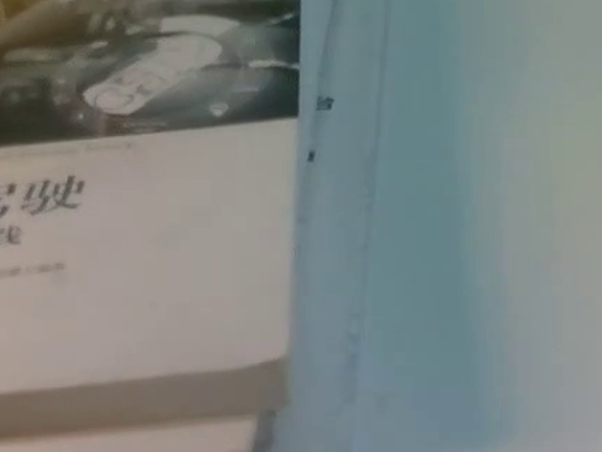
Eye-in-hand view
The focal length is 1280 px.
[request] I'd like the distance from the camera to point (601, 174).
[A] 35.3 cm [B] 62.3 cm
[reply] [A] 35.3 cm
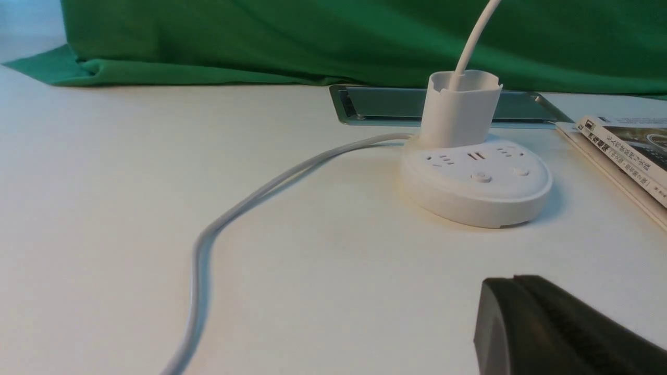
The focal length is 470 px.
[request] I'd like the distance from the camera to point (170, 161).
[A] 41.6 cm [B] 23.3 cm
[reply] [A] 41.6 cm
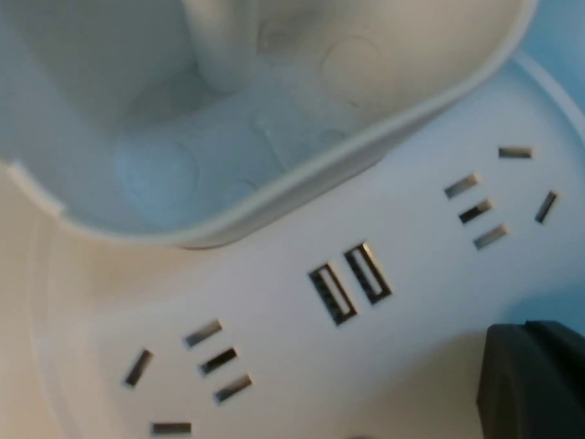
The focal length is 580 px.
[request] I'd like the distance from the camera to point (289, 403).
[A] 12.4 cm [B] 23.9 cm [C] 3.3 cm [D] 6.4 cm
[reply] [A] 12.4 cm
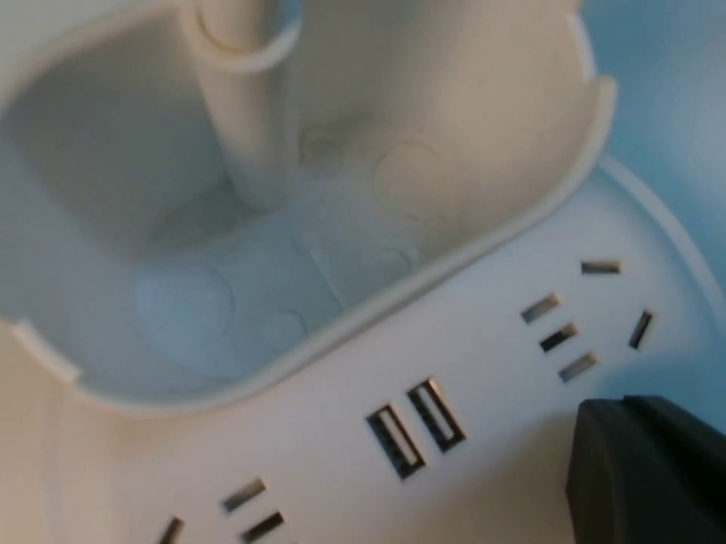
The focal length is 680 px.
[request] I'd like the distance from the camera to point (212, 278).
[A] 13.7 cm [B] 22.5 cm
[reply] [A] 13.7 cm
